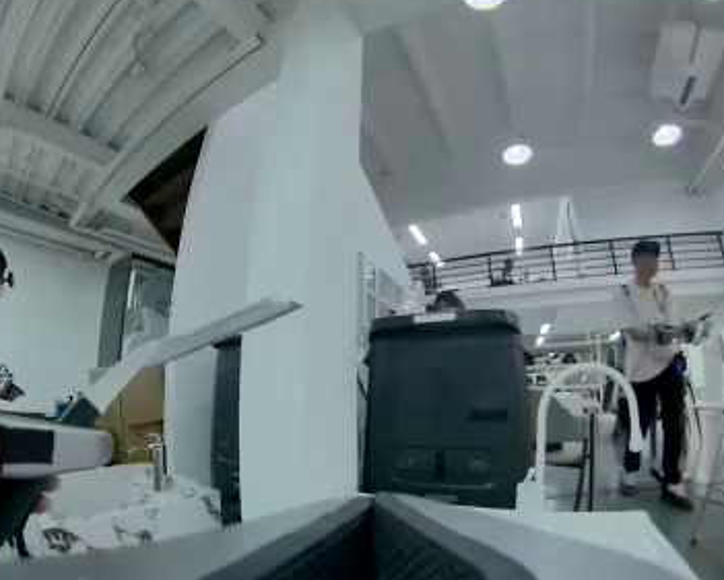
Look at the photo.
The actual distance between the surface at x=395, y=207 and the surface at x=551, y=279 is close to 329.3 cm.
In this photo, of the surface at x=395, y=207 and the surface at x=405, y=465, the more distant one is the surface at x=395, y=207.
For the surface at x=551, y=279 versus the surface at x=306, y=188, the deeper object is the surface at x=551, y=279.
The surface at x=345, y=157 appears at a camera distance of 97.4 cm.
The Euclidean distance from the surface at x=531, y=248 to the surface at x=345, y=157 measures 550.4 cm.
